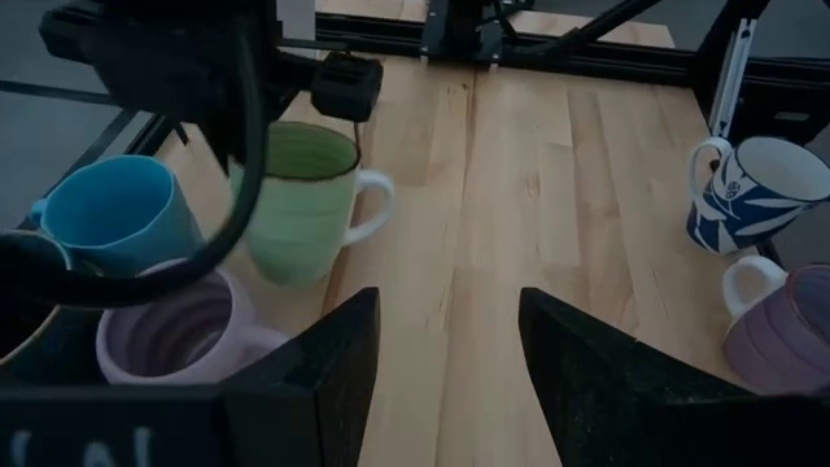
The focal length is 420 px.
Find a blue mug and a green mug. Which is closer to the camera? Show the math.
Blue mug: pixel (768, 183), depth: about 38.2 cm
Green mug: pixel (298, 234), depth: about 29.6 cm
Compare the depths: 29.6 < 38.2
Answer: green mug
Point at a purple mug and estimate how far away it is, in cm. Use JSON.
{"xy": [776, 344], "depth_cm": 32.9}
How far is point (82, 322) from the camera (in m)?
0.245
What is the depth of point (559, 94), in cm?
62.7
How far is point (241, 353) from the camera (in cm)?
24.1
